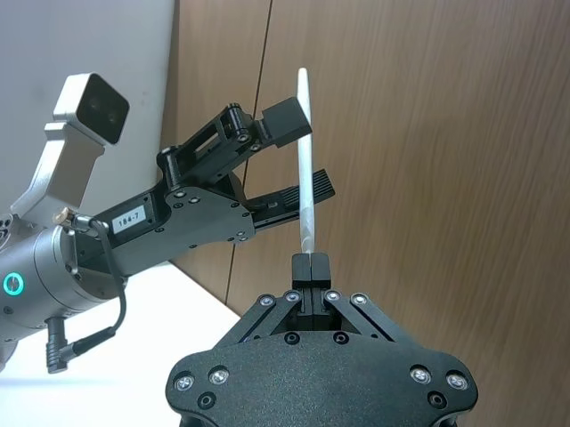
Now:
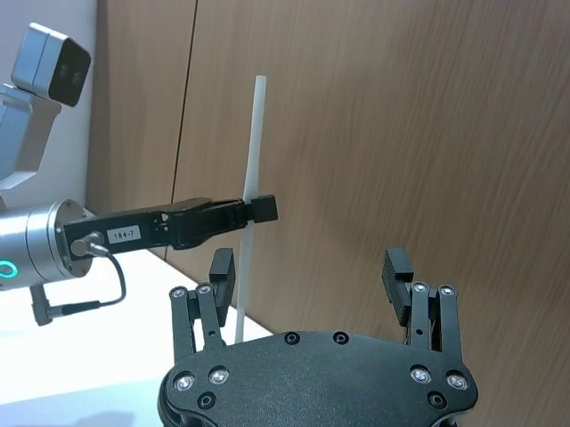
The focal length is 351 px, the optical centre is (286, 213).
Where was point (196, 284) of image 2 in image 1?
hidden
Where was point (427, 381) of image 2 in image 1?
on the gripper
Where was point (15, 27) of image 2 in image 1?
hidden
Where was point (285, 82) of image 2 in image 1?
[355, 129]
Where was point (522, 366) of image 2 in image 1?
out of view
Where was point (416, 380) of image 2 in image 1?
on the gripper
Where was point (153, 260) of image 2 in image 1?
[213, 303]
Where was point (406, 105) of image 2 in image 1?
[497, 155]
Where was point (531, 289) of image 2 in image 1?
out of view
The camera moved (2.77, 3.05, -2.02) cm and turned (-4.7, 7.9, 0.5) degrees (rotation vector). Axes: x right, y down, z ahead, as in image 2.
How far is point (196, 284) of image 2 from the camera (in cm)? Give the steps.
Match in image 1: hidden, so can't triangulate
Depth ~ 63.0 cm
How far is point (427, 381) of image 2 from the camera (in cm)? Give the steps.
Match in image 1: it moves with the camera, so can't triangulate
Depth ~ 10.3 cm
